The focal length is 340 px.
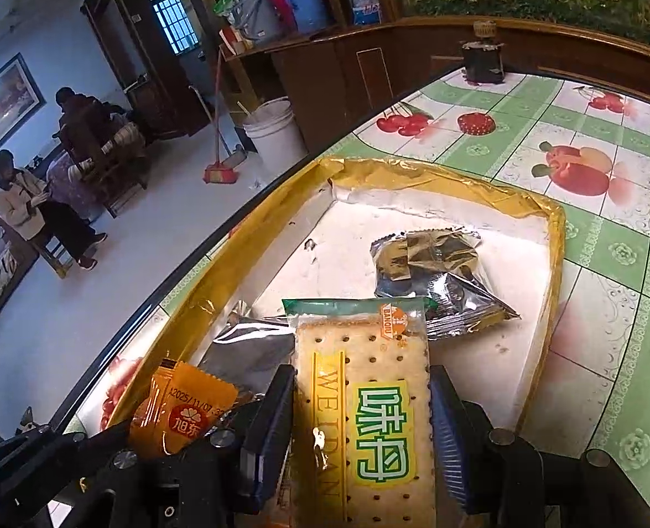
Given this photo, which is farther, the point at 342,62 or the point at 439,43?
the point at 342,62

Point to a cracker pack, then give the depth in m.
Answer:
(363, 434), 0.098 m

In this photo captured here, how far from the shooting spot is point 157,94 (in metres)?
3.03

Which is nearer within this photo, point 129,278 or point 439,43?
point 439,43

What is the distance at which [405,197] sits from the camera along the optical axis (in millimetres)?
240

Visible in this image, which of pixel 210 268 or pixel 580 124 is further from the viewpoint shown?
pixel 580 124

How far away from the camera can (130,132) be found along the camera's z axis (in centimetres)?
255.5

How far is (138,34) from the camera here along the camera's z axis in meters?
2.42

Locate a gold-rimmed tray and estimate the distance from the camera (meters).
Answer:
(554, 259), 0.152 meters

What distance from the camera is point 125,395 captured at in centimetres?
17.0

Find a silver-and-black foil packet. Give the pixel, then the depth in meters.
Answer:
(432, 270), 0.168 meters

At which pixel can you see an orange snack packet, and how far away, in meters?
[181, 416], 0.134 meters

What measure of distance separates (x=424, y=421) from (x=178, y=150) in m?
3.58

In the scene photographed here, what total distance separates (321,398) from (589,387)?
14.0cm

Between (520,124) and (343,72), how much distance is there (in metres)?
1.14

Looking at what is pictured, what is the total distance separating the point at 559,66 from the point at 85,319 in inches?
102.93

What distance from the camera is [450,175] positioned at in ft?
0.69

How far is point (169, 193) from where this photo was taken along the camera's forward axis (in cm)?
240.8

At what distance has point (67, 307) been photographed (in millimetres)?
1927

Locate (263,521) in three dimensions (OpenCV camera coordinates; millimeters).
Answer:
(-34, 126, 132)

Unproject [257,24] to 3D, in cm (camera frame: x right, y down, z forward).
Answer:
(-35.5, -115.8, 133.0)
